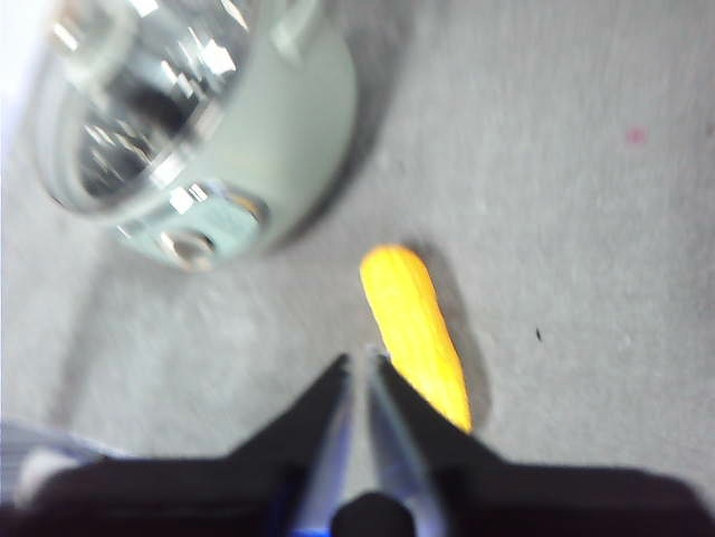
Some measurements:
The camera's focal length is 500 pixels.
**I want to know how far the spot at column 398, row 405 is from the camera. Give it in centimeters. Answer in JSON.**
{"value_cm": 9.8}

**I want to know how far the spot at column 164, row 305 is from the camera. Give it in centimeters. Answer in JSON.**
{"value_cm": 50.6}

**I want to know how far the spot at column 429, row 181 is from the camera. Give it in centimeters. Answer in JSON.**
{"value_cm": 37.7}

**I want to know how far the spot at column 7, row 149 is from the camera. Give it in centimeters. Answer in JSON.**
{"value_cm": 84.3}

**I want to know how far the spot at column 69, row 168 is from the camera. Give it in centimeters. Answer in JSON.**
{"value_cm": 39.4}

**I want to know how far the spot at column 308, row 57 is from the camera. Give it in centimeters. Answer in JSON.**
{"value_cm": 35.5}

